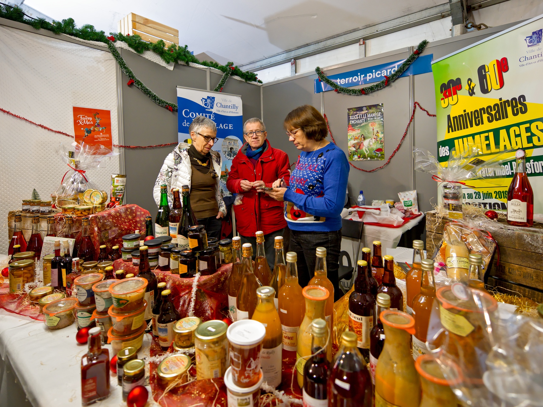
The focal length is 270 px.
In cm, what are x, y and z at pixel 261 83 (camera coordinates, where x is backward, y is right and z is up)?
(-465, -16, 203)

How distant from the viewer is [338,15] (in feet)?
13.8

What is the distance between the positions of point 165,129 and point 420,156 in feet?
9.76

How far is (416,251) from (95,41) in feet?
12.0

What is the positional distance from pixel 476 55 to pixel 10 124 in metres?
4.24

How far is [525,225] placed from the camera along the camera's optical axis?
118 centimetres

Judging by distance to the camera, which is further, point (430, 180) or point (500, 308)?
point (430, 180)

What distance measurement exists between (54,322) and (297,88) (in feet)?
13.2

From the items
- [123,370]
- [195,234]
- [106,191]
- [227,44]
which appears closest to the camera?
[123,370]

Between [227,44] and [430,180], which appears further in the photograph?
[227,44]

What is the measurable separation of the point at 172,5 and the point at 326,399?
4648 mm

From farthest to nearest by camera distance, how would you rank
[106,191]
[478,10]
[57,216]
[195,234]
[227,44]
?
[227,44] > [478,10] > [106,191] > [57,216] > [195,234]

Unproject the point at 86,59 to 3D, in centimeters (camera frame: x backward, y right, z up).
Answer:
(-295, -196, 152)

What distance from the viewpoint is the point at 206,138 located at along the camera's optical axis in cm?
238

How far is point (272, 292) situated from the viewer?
0.79m

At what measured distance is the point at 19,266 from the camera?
1.47m

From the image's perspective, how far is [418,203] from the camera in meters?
3.35

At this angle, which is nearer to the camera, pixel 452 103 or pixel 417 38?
pixel 452 103

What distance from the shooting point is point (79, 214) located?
1742 millimetres

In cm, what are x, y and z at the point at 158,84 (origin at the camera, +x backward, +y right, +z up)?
(-342, -139, 147)

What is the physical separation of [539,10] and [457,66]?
80.4 inches

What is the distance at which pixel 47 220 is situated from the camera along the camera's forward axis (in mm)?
1735

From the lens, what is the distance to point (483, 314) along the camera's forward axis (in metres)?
0.54
